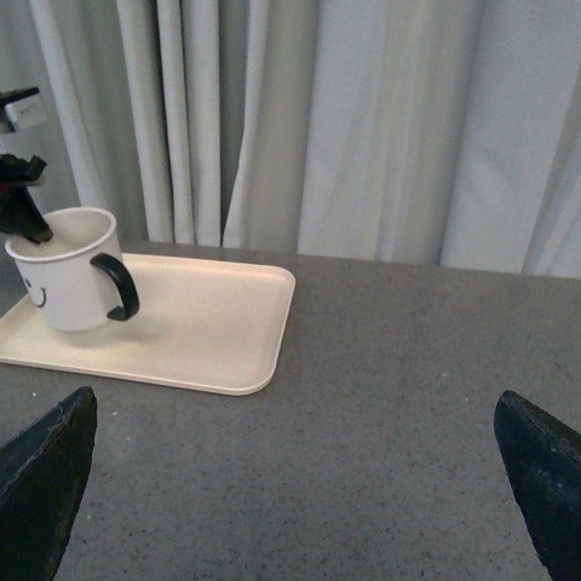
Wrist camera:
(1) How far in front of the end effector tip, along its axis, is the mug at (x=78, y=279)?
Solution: 12.0 in.
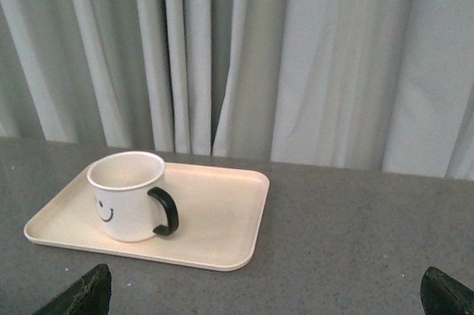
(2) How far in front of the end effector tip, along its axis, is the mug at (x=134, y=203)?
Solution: 11.7 in.
